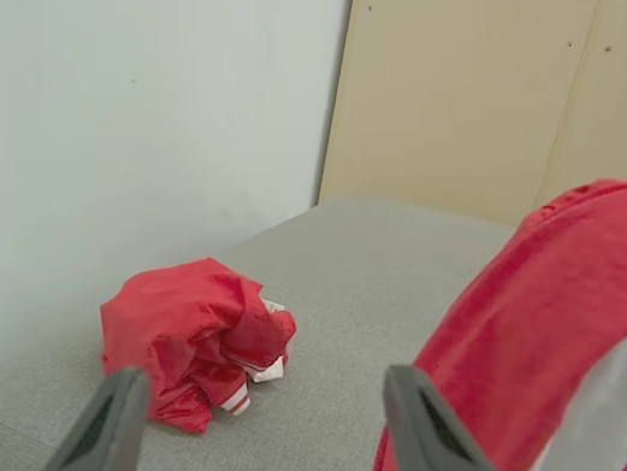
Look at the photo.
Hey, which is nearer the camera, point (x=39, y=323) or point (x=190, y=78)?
The closer one is point (x=39, y=323).
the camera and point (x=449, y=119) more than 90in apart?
No.
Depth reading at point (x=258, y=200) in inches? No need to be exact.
Its depth is about 59in.
